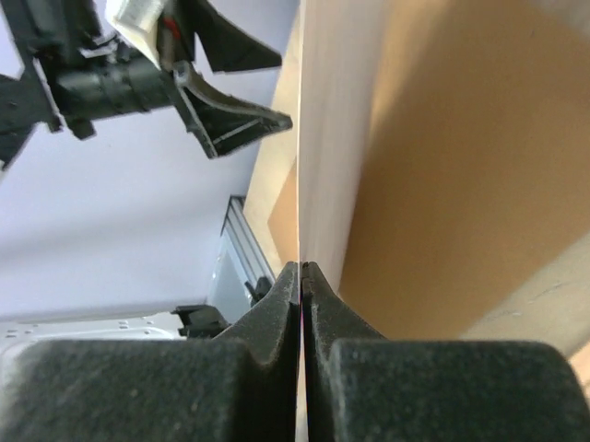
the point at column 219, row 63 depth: 0.420 meters.
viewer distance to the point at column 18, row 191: 0.587 meters.
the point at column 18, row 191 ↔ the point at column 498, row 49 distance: 0.631 meters.
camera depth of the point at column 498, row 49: 0.280 meters.
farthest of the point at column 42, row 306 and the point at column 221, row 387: The point at column 42, row 306.
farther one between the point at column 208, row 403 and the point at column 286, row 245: The point at column 286, row 245.
